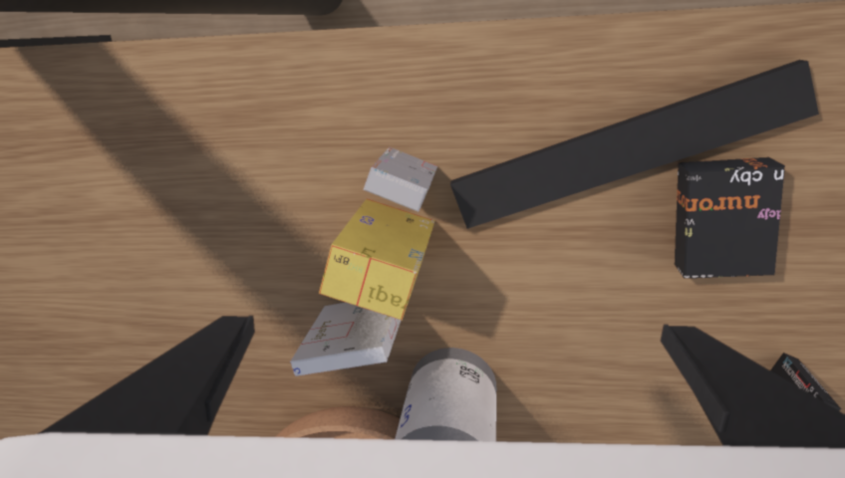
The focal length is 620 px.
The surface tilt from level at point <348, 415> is 84°.
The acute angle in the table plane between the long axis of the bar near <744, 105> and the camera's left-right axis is 21°.
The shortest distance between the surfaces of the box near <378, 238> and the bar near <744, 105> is 18 mm.
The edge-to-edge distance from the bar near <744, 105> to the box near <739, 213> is 4 mm.
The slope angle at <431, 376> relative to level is 90°.
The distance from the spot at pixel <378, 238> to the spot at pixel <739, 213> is 198 mm.
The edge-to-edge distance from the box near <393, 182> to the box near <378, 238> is 20 mm.
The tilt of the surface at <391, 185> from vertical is 90°.
